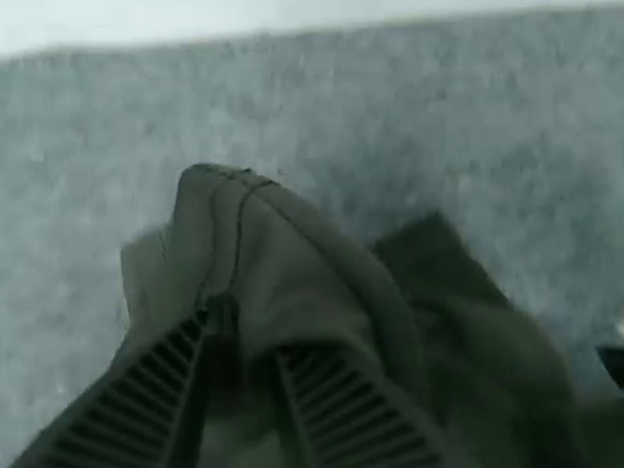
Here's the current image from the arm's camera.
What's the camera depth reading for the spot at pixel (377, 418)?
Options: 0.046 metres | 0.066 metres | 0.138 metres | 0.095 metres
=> 0.095 metres
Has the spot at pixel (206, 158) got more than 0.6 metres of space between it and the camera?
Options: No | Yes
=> No
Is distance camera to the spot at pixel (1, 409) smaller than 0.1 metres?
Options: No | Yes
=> No
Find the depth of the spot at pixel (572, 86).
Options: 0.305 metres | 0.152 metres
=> 0.305 metres
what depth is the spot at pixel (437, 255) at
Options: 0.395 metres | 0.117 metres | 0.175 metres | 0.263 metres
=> 0.263 metres
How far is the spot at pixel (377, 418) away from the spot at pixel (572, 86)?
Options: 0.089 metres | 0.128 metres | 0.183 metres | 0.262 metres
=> 0.262 metres
